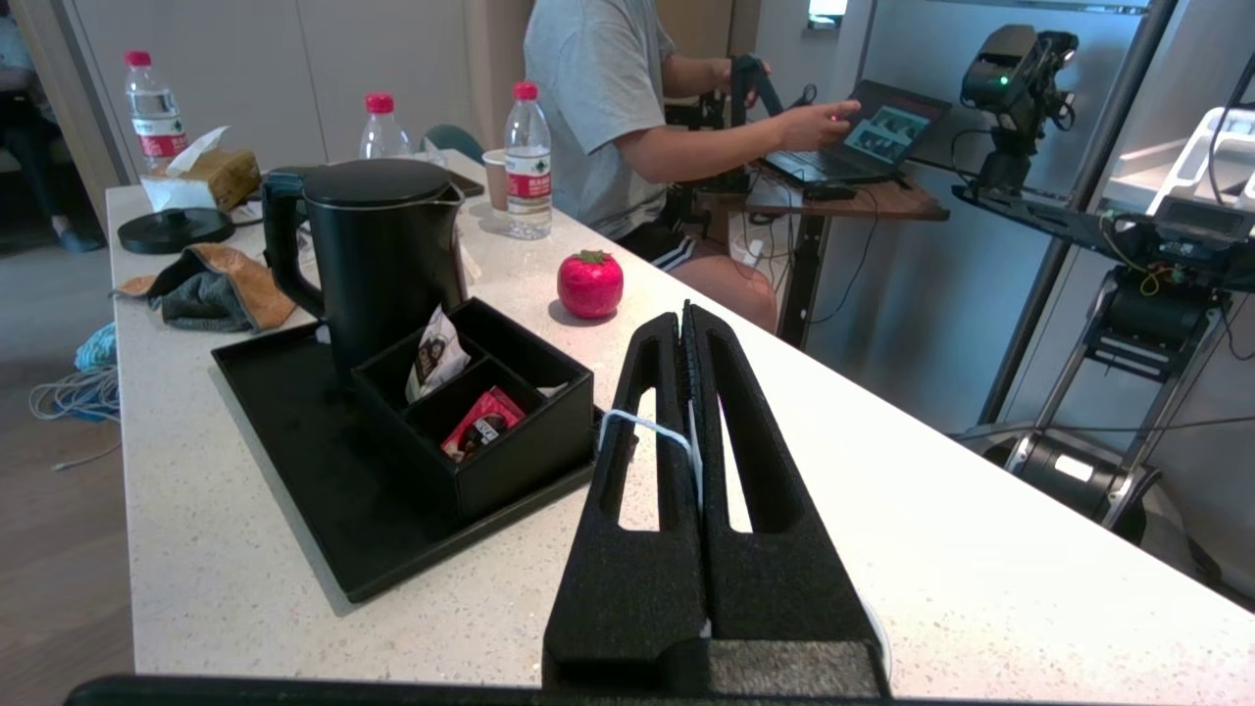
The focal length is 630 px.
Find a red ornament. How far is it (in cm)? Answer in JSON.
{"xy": [590, 284], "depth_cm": 69.4}
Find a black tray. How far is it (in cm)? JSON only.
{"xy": [294, 431], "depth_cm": 53.5}
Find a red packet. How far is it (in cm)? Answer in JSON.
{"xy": [481, 421], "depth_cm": 47.9}
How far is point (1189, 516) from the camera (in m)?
1.298
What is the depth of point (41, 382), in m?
2.014
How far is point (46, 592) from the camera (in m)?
1.338
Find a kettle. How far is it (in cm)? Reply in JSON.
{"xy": [378, 255], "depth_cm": 51.3}
